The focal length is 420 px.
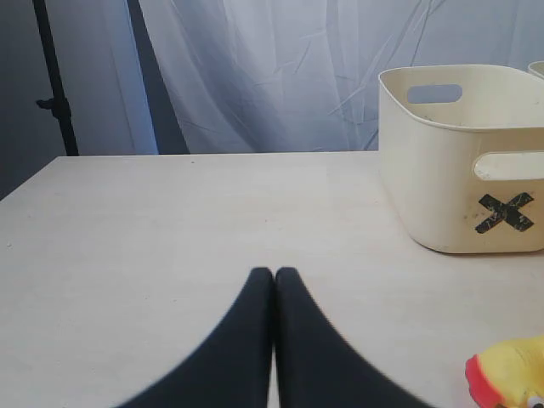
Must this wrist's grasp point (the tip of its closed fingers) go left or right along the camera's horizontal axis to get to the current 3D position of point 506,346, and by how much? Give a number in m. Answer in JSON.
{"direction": "right", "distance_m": 0.161}

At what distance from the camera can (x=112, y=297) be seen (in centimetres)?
40.6

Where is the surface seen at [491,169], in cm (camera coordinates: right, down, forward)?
(30.6, -2.2, 58.4)

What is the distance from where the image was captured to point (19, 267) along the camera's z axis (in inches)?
17.99

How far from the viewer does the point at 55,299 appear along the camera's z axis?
16.08 inches

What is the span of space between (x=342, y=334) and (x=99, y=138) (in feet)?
3.071

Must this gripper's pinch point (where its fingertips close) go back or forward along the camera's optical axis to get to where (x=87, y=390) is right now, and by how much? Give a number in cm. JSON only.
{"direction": "forward", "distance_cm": 19.8}

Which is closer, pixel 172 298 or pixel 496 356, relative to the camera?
pixel 496 356

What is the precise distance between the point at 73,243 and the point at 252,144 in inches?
20.03

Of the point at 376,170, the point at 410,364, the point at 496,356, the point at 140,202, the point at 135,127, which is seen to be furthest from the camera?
the point at 135,127

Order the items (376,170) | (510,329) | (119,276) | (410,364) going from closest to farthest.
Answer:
(410,364)
(510,329)
(119,276)
(376,170)

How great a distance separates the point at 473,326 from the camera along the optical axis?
350 mm

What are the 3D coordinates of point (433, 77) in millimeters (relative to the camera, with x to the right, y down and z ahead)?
(221, -146, 575)

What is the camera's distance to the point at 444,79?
0.576 m

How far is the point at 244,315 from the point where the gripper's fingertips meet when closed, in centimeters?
3.2

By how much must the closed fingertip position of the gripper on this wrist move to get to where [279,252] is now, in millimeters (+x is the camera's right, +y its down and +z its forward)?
(8, 41, 335)

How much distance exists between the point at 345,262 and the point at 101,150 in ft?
2.865

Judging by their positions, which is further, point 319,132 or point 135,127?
point 135,127

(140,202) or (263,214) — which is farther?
(140,202)

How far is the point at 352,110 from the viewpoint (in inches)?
31.52

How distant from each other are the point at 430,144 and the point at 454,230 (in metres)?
0.093

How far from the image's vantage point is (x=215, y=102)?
912 mm

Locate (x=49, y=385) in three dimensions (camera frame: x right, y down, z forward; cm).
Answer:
(-16.9, 15.3, 32.3)

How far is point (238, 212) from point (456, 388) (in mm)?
308

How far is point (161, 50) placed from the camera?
0.897m

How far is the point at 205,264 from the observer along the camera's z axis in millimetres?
442

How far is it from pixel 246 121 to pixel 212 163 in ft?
0.839
